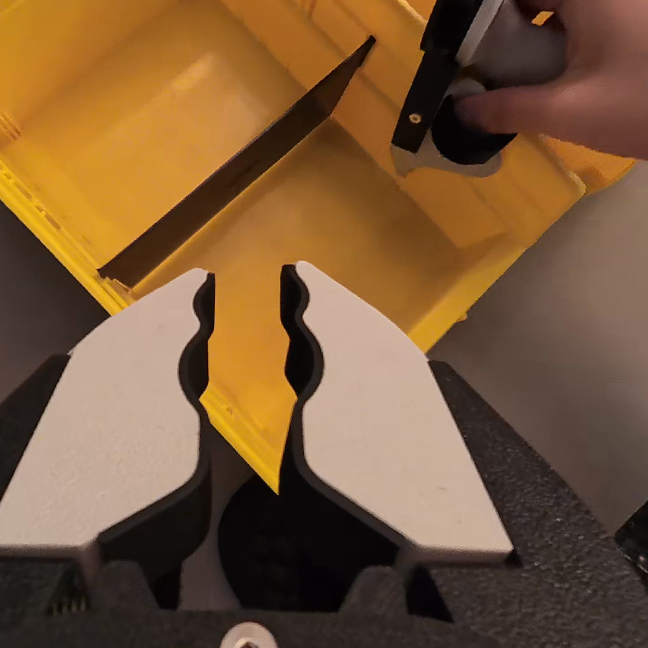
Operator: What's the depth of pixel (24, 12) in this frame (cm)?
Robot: 24.4 centimetres
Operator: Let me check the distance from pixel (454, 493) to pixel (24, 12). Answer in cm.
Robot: 31.6 centimetres
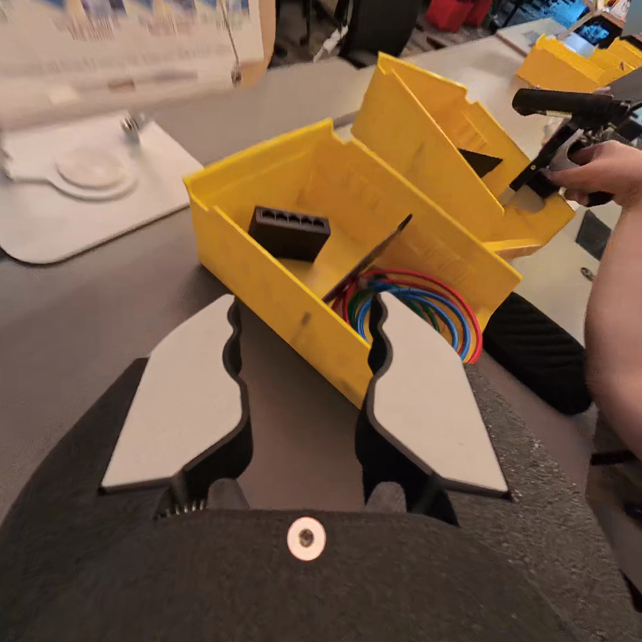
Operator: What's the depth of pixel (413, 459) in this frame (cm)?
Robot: 6.6 centimetres
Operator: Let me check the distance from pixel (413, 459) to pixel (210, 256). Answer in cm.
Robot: 28.2 centimetres
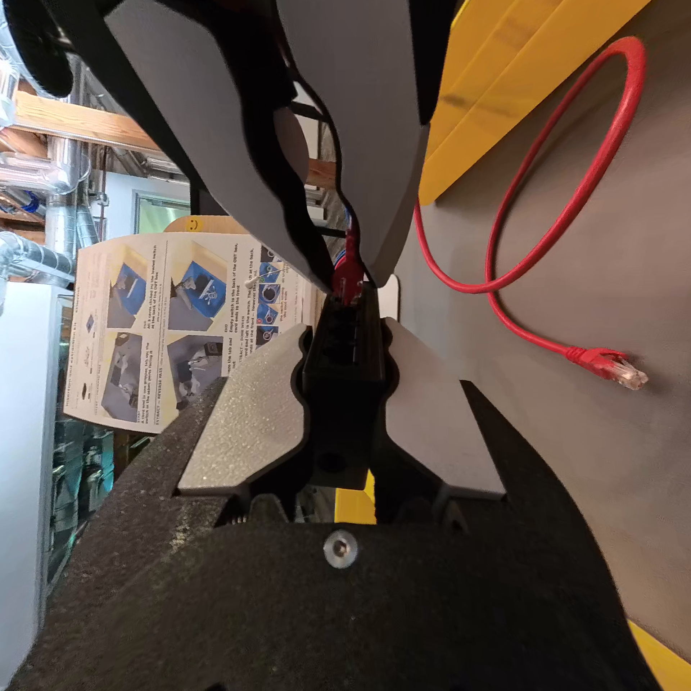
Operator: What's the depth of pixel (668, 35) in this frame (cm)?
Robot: 15.6 centimetres
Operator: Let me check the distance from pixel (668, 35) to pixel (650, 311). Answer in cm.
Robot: 14.9 centimetres
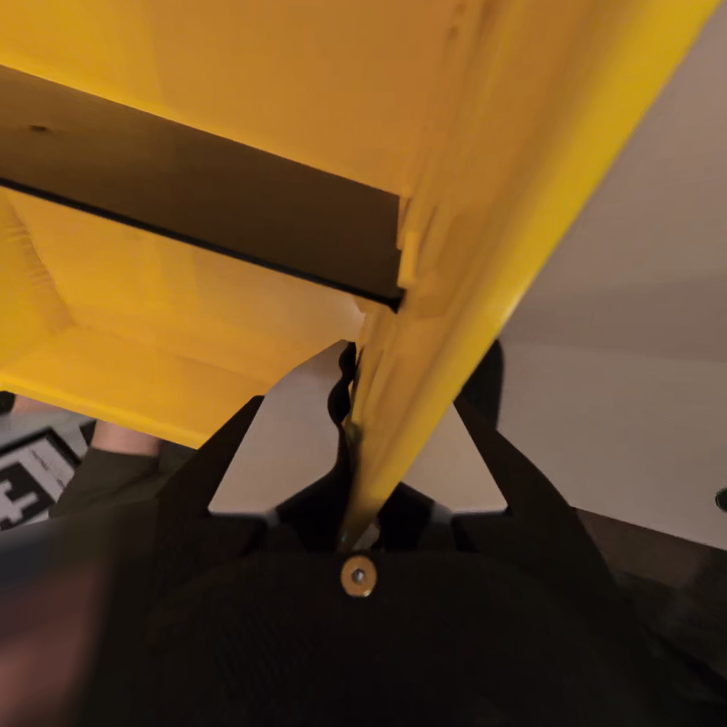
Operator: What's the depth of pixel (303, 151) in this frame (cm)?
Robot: 11.2 centimetres
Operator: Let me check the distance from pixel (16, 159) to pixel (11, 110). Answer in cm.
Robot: 3.5 centimetres
